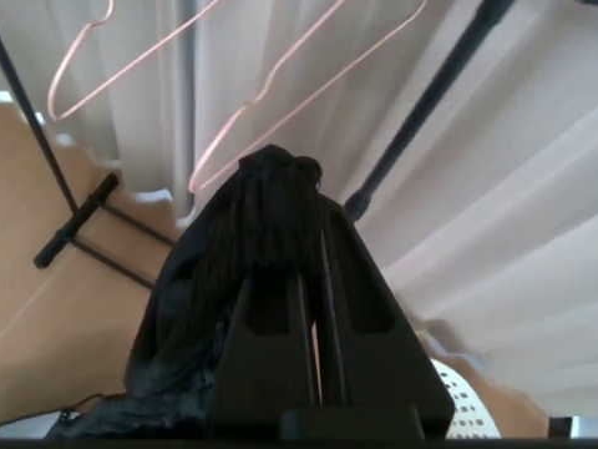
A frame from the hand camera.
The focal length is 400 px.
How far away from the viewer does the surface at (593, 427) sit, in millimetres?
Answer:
~1269 millimetres
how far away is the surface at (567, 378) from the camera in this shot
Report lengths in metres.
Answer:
~1.21 metres
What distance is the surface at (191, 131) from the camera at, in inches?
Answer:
~39 inches
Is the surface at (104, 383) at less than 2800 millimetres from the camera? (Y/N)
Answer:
Y
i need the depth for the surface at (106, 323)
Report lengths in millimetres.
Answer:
~1228 millimetres
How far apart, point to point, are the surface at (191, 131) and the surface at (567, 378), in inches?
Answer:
~50 inches
